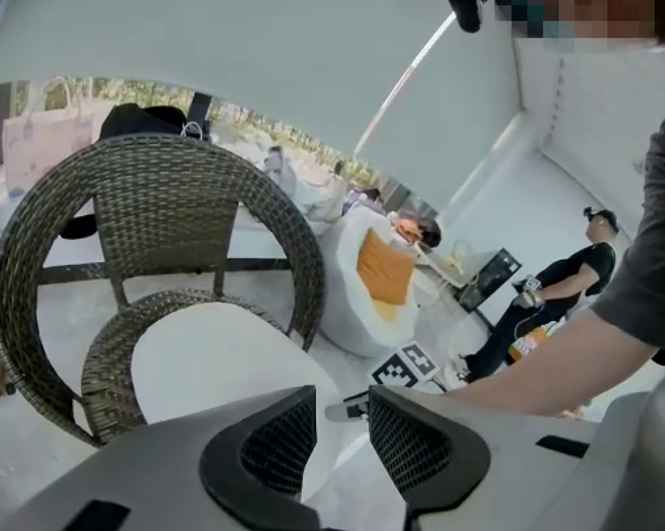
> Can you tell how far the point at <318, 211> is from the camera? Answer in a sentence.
Measured from the camera, the point at <318, 211> is 100.2 cm away.
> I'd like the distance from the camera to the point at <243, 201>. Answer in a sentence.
Looking through the camera, the point at <243, 201> is about 39.9 cm away.
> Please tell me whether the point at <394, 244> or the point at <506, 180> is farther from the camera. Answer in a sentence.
Measured from the camera, the farther of the point at <394, 244> and the point at <506, 180> is the point at <506, 180>.
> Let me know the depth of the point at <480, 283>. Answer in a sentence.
The camera is separated from the point at <480, 283> by 247.0 cm.
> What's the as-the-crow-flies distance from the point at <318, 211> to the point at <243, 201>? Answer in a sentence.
From the point at <318, 211> to the point at <243, 201> it is 62.8 cm.
